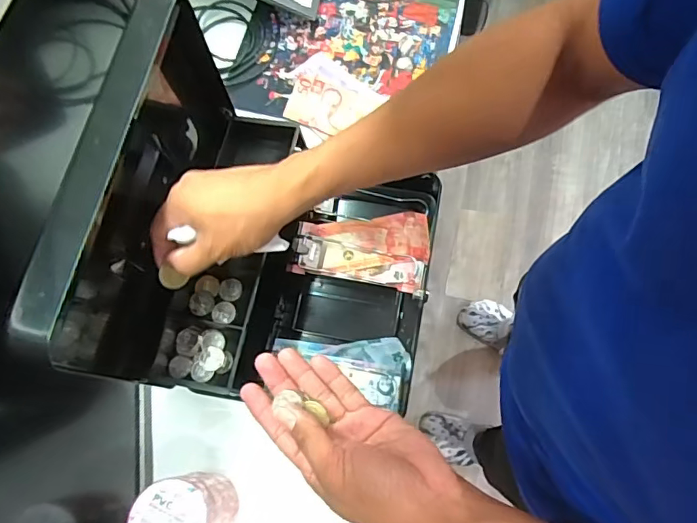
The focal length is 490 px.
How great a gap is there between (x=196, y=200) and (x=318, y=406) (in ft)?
0.621

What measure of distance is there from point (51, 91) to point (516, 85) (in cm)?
67.5

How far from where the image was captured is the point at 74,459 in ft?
1.892

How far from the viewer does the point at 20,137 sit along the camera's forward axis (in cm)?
72.0

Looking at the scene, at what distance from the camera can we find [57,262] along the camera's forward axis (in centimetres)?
35.5

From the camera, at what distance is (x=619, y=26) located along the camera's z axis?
0.929ft

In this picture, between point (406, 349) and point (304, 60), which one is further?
point (304, 60)

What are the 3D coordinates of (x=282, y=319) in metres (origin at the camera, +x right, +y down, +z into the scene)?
(-0.077, 0.070, 0.603)

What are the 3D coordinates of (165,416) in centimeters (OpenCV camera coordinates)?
(-20.2, 17.4, 57.5)

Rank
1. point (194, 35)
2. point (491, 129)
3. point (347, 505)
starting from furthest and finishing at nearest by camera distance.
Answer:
point (194, 35) → point (491, 129) → point (347, 505)

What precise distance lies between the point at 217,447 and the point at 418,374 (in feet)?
3.124

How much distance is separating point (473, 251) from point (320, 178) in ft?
3.730

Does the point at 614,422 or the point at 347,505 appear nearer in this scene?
the point at 614,422

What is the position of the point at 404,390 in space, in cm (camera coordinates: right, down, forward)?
(6.6, 14.8, 55.9)

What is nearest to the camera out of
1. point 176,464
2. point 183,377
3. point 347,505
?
point 347,505

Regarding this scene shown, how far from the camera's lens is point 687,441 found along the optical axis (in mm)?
176

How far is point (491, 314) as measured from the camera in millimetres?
1335

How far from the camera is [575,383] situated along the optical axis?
0.279 m

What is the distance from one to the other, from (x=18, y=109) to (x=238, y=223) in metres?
0.533

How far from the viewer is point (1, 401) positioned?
1.828 ft

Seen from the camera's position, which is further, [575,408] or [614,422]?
[575,408]

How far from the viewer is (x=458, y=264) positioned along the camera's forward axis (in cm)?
144.5

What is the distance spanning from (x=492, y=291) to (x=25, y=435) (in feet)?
3.861
